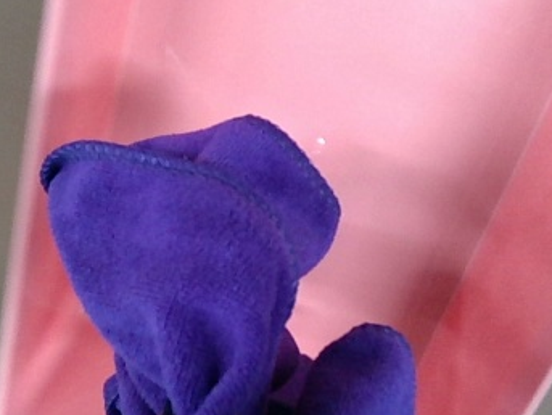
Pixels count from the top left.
### depth from camera for the cloth seen at 210,301
Answer in mm. Roughly is fine. Reply in plain English.
It's 155 mm away.

### What's the distance to the surface at 70,110 from the camera position in mm? Roughly is fine. Reply in plain English.
258 mm, roughly.

### I need to know which of the surface at 412,100 and the surface at 269,169 is farther from the camera. Reply in plain English.
the surface at 412,100

